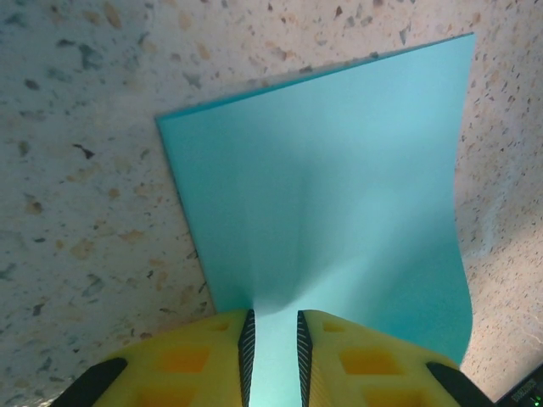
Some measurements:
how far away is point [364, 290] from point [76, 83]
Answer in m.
0.105 meters
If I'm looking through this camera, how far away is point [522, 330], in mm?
268 millimeters
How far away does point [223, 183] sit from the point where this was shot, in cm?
7.3 centimeters
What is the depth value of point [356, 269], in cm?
11.1 centimeters
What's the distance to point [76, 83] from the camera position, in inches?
2.1 inches
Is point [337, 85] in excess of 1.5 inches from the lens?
yep
